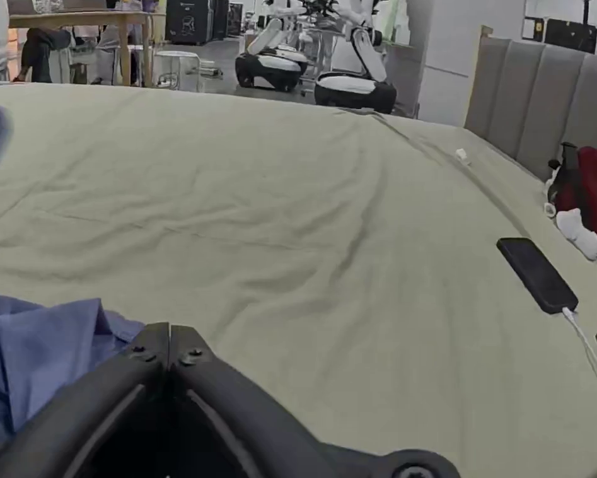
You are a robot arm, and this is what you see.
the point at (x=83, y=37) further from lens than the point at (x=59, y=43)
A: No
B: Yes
B
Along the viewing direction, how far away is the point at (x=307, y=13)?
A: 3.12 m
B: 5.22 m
A
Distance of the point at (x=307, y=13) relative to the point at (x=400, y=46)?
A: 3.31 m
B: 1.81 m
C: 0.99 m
C
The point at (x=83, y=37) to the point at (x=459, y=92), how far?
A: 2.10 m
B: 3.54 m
B
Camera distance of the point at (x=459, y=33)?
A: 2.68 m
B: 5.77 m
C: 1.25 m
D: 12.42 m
A
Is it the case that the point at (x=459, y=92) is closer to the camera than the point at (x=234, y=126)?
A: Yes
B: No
B
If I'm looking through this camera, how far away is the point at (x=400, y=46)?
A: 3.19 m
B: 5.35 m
A
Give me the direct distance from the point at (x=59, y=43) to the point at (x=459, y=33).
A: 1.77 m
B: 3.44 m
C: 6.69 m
B
